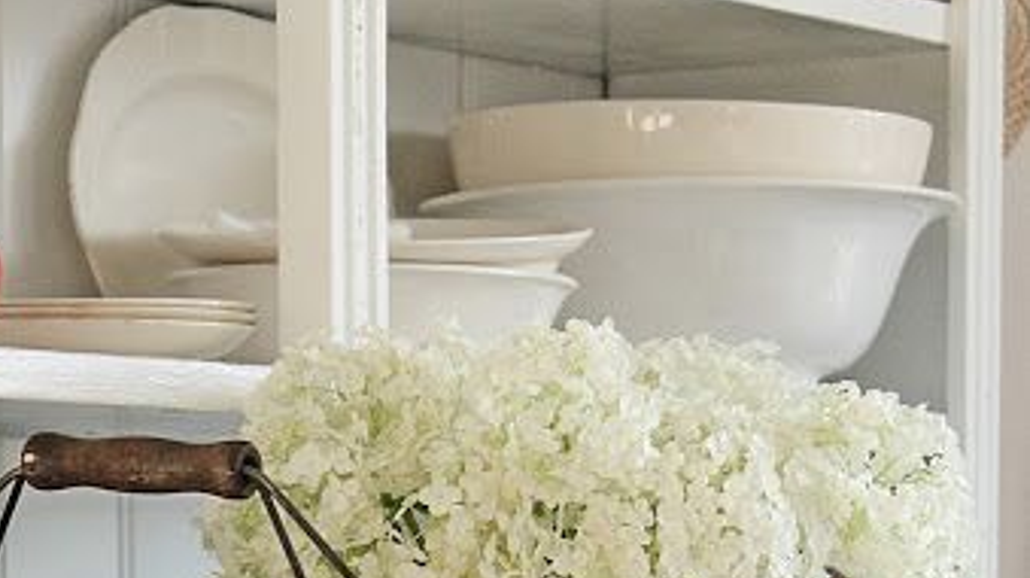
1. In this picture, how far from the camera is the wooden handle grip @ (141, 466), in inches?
Approximately 88.0in
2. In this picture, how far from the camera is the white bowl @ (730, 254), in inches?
Approximately 120.2in
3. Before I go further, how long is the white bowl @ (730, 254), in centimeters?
Approximately 28.3cm
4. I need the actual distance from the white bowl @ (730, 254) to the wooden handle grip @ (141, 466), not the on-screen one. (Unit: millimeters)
Approximately 900mm
